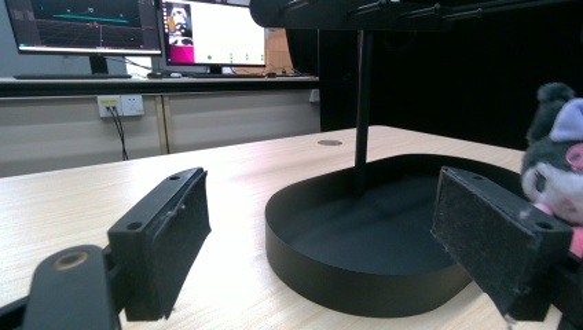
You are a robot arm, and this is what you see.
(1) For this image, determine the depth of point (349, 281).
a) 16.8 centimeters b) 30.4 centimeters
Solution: a)
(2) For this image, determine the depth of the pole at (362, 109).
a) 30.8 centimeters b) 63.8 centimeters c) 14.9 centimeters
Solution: a)
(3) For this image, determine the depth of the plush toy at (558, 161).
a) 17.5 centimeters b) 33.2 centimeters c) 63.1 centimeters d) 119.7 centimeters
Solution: a)
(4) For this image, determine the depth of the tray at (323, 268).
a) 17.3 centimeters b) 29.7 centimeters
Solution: a)
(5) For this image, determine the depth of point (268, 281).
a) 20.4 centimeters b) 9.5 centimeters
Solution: a)
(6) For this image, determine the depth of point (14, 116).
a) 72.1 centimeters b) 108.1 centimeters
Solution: b)
